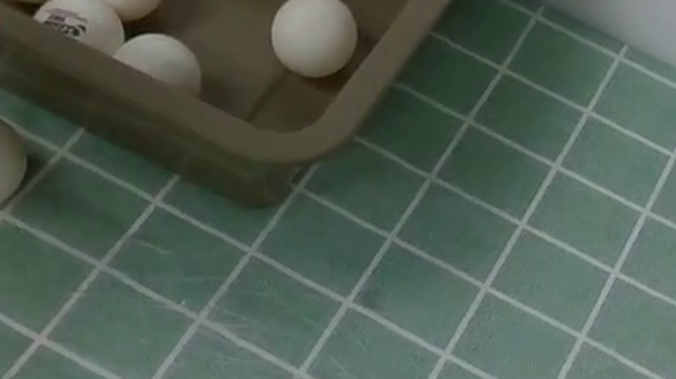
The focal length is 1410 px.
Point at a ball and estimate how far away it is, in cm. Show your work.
Location: (313, 36)
Edges: (272, 35), (356, 35)
Apparent size = 356 - 272 = 84 px
Real size ~ 3.8 cm
Depth = focal length * real size / apparent size = 1410 * 3.8 / 84 = 63.8 cm
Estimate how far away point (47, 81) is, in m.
0.60
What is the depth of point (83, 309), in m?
0.57
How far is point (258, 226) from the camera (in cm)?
61.8
